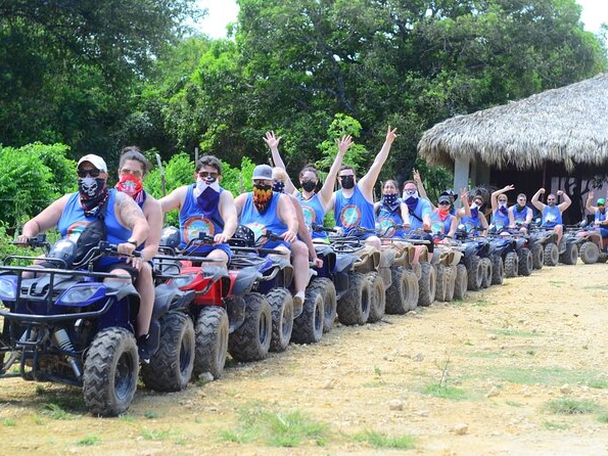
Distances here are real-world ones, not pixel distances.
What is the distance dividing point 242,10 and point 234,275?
81.9 feet

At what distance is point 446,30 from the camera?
3209 centimetres

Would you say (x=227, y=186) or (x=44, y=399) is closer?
(x=44, y=399)

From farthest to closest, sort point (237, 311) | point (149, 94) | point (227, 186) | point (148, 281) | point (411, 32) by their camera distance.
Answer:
point (149, 94), point (411, 32), point (227, 186), point (237, 311), point (148, 281)

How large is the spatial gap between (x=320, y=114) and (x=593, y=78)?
890 cm

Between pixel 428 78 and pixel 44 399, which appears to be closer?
pixel 44 399

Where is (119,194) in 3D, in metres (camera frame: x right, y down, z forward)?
(-1.36, -0.24, 8.01)

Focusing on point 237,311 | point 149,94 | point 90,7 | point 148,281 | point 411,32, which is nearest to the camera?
point 148,281

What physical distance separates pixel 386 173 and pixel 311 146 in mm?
2828

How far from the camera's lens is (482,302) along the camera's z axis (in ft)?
55.4

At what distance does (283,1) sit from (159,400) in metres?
25.9

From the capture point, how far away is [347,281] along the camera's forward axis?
1287 centimetres

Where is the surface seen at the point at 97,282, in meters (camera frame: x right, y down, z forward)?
(-1.41, 0.37, 7.45)

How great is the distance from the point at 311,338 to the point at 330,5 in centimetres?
2280

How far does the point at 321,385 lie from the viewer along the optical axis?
8719 millimetres

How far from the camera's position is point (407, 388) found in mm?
8686

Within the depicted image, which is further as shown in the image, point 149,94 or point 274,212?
point 149,94

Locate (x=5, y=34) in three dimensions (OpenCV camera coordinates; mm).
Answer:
(-7779, -5049, 28386)

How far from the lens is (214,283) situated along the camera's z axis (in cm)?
903

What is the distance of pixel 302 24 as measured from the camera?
32500 millimetres

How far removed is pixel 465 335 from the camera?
12419 mm

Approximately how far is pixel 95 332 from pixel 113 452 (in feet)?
4.90

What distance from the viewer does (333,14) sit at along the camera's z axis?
32.3 meters
